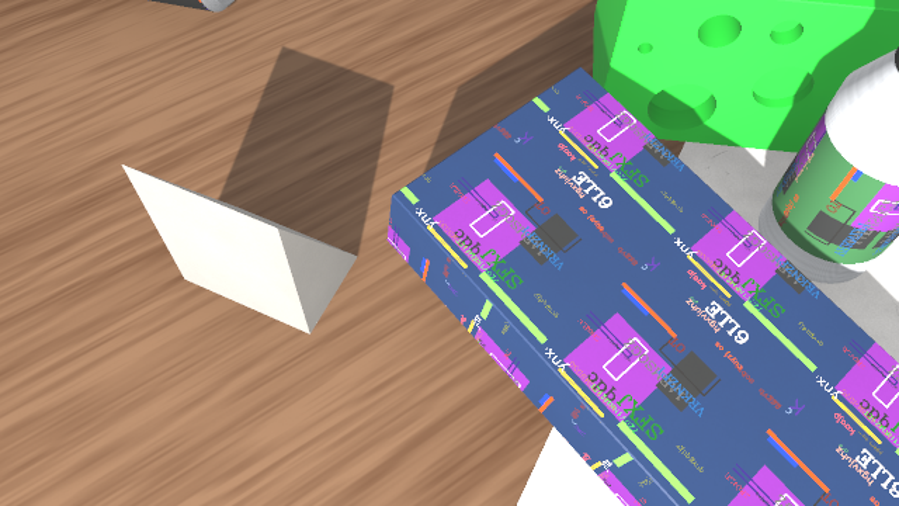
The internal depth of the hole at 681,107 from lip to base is 1.1cm.
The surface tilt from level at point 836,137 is 89°.
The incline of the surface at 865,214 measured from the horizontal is 90°.
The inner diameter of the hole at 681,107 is 2.8cm.
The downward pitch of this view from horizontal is 58°.
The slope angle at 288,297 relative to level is 90°.
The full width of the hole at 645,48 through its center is 0.6cm.
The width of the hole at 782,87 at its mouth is 2.3cm.
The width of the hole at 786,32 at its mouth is 1.1cm.
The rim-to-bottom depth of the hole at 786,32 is 0.7cm.
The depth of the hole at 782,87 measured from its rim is 0.5cm.
